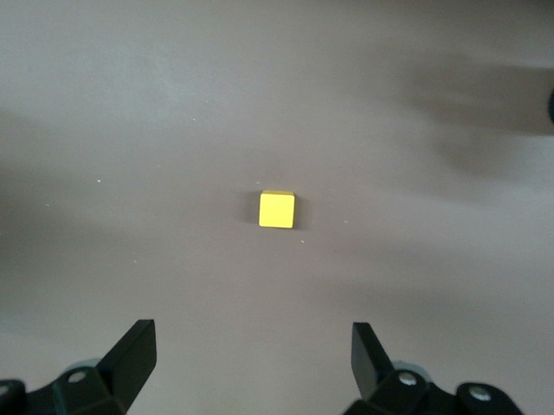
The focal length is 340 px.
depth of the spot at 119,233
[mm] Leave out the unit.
567

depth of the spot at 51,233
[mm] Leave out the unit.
572

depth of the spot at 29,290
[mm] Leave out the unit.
592

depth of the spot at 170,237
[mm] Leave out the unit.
563

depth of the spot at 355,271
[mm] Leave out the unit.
556

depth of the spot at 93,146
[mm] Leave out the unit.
544

